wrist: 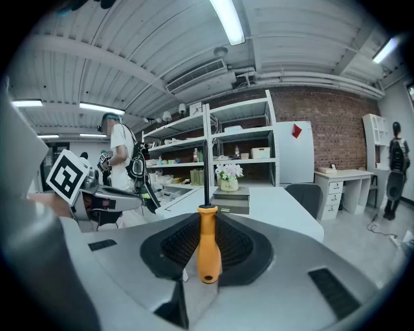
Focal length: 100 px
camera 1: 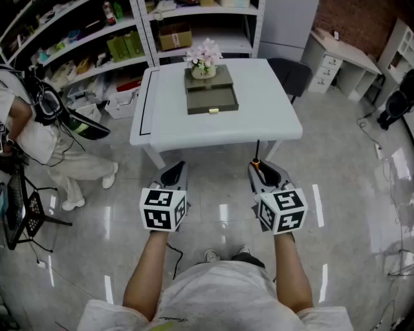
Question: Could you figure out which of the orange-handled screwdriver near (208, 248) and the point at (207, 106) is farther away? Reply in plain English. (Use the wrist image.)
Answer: The point at (207, 106) is further.

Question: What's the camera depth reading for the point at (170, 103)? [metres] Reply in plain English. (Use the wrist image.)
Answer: 2.56 metres or so.

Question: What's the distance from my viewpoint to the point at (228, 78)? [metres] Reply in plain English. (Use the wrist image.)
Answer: The depth is 1.45 metres.

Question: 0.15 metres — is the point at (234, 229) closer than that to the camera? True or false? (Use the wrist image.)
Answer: True

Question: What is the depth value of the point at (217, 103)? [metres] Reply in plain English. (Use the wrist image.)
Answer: Close to 2.06 metres.

